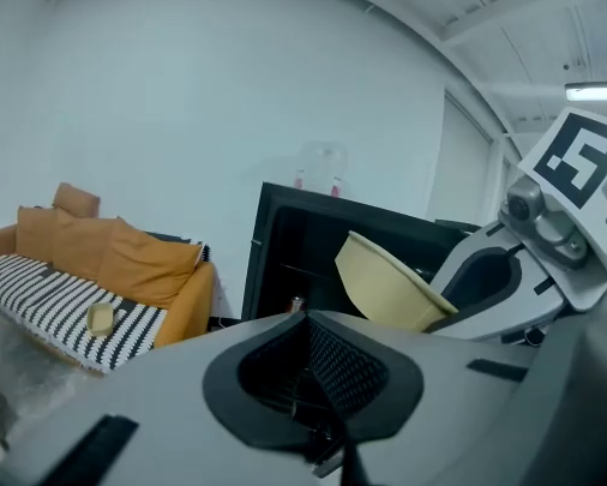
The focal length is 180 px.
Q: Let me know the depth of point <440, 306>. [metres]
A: 0.112 m.
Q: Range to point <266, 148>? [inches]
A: 38.1 in.
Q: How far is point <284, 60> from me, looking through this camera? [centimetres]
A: 80.7 cm.
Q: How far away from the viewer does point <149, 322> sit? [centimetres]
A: 65.2 cm.
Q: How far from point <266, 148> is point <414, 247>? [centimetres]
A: 96.3 cm.
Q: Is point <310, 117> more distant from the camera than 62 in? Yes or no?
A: No.
